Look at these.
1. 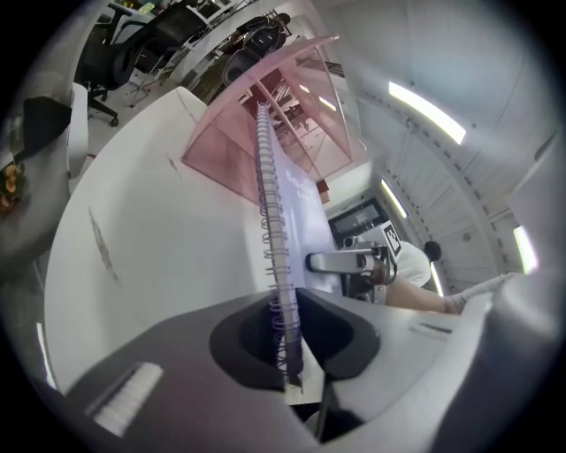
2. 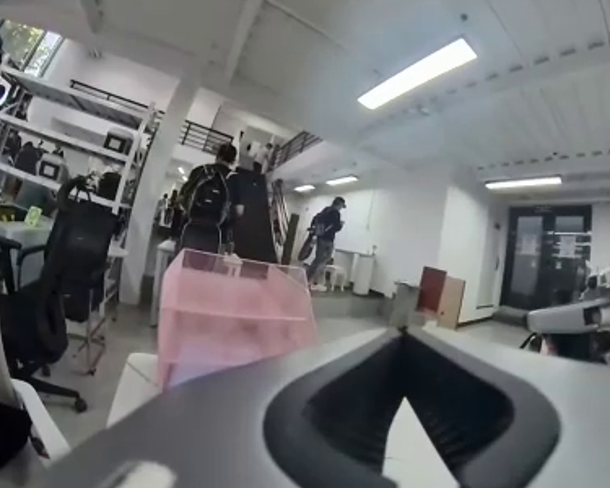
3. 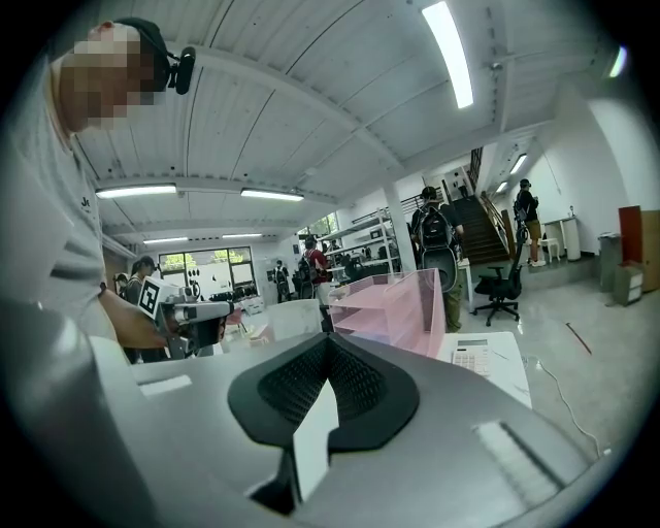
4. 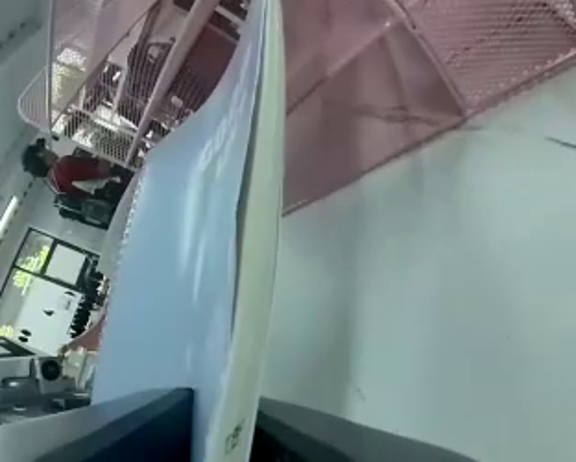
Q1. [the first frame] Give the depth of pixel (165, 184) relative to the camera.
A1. Around 13.5 cm.

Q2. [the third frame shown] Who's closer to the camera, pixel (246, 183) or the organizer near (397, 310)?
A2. Going with the organizer near (397, 310).

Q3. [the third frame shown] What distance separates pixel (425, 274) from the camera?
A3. Close to 57.3 cm.

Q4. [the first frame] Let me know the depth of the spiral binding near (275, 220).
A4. The spiral binding near (275, 220) sits about 8.6 cm away.

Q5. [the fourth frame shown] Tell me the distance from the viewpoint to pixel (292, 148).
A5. The depth is 22.6 cm.

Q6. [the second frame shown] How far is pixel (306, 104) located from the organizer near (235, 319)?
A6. Straight line: 342.1 cm.

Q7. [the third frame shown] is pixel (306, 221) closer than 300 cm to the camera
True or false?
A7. false

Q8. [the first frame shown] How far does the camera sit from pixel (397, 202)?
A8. Somewhere near 277.3 cm.

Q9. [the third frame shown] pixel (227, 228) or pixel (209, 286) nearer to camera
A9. Pixel (227, 228).

